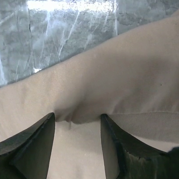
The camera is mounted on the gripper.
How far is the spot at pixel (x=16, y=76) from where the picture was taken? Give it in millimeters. Around 162 millimeters
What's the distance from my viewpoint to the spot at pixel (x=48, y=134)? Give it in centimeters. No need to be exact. Around 12 centimeters
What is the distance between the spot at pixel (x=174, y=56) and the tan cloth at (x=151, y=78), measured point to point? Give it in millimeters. Around 20 millimeters
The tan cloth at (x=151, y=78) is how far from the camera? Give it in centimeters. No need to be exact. Around 13 centimeters
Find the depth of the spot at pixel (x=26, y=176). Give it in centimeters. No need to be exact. Around 8 centimeters
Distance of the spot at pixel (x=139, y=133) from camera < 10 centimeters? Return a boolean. False
